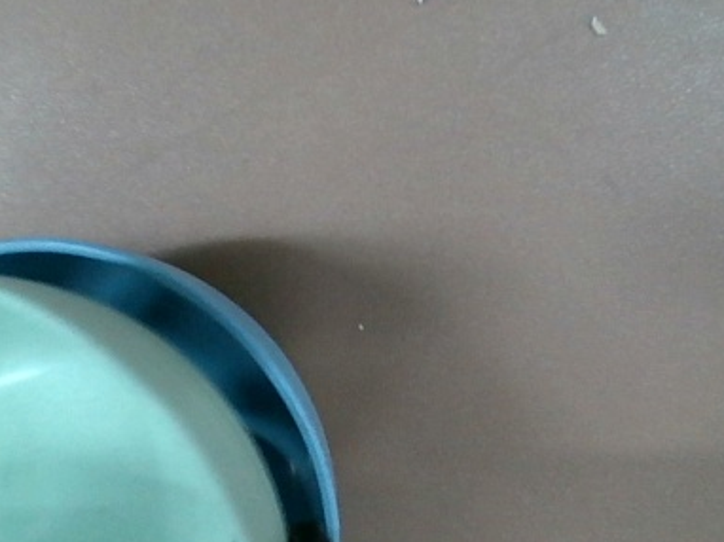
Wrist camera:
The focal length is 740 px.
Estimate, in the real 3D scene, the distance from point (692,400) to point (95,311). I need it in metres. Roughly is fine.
0.15
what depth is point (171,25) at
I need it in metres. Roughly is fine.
0.20
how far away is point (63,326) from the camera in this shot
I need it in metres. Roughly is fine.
0.15
